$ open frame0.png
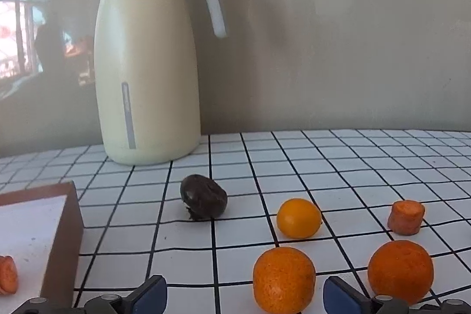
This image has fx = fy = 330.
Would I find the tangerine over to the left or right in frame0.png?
Right.
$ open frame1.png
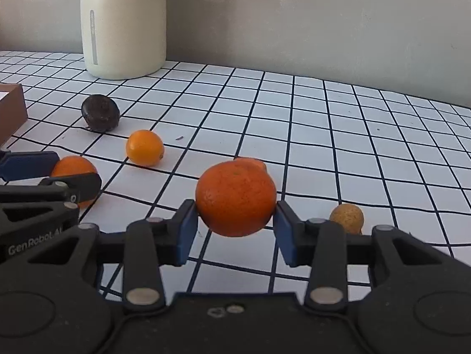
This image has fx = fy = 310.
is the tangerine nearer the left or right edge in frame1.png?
Left.
